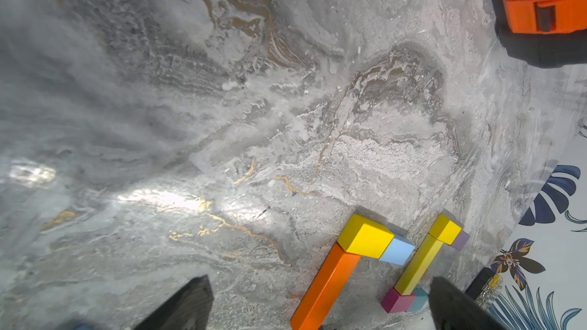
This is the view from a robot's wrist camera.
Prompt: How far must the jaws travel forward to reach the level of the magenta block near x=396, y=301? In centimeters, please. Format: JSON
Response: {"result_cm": 14.2}

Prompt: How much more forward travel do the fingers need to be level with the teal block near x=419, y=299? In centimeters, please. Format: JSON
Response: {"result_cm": 17.6}

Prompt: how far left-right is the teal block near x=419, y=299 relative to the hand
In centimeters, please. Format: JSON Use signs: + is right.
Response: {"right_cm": 16.1}

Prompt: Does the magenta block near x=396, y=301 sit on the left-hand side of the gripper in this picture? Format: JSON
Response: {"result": false}

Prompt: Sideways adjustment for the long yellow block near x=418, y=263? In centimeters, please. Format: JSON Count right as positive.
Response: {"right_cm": 13.7}

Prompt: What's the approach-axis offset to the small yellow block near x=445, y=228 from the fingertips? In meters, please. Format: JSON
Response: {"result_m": 0.181}

